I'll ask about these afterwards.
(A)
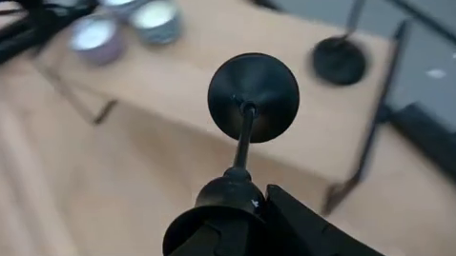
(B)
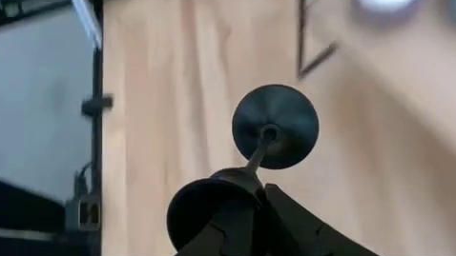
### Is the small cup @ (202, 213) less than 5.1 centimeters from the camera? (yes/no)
no

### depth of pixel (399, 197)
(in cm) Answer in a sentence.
That's 39.1 centimeters.

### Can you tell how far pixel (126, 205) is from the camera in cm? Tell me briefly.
Close to 47.5 centimeters.

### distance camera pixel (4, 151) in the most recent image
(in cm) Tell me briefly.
About 165.3 centimeters.

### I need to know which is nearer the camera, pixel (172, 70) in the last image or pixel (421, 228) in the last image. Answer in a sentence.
It looks like pixel (421, 228) in the last image is nearer.

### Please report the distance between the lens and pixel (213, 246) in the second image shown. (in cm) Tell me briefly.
Somewhere near 6.2 centimeters.

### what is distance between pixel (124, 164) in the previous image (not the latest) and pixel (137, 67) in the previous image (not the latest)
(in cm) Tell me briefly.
Around 18.0 centimeters.

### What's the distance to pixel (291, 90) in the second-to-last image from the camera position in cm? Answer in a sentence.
The camera is 17.7 centimeters from pixel (291, 90) in the second-to-last image.

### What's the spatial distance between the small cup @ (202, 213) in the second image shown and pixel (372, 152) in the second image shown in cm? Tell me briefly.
Somewhere around 38.0 centimeters.

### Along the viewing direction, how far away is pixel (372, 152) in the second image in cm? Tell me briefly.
Looks like 41.6 centimeters.

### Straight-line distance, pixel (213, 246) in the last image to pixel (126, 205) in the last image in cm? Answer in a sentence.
It comes to 45.2 centimeters.

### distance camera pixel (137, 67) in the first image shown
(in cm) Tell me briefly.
About 40.3 centimeters from the camera.

